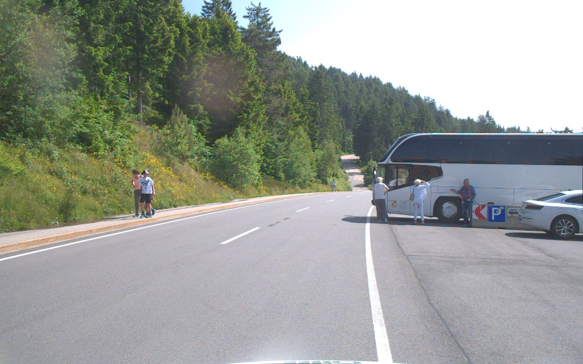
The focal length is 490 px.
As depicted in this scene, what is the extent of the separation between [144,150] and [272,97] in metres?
40.3

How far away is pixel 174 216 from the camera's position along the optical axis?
18.5m

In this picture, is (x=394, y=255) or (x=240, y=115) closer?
(x=394, y=255)

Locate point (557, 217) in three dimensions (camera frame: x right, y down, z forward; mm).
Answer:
(7794, 1085, 14619)

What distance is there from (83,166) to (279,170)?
36.5m

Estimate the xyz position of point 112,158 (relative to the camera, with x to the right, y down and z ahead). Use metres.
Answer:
(-8.88, -0.94, 23.73)

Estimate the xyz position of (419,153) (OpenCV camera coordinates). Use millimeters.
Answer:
(4850, -964, 19232)

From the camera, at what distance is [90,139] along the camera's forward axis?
22.5m

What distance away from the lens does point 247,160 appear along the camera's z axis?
129 feet

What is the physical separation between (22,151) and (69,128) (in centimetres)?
358

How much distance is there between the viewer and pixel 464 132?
755 inches

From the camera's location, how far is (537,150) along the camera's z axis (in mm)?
18259

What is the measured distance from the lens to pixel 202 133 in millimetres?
43502

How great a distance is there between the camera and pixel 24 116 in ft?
63.2

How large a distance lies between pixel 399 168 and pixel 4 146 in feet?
46.6

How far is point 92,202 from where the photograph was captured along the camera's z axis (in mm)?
18171

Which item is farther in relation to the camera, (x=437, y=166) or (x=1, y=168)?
(x=437, y=166)

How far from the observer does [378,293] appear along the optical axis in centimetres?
677

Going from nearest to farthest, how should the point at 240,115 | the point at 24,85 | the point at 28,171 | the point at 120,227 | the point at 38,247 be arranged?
the point at 38,247, the point at 120,227, the point at 28,171, the point at 24,85, the point at 240,115

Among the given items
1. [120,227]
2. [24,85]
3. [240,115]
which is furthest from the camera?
[240,115]

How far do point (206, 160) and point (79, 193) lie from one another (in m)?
19.5

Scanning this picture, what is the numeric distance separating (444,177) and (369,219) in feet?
10.8
